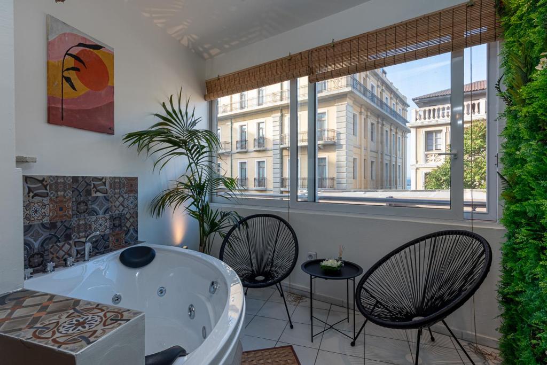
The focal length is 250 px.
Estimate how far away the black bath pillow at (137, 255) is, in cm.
206.1
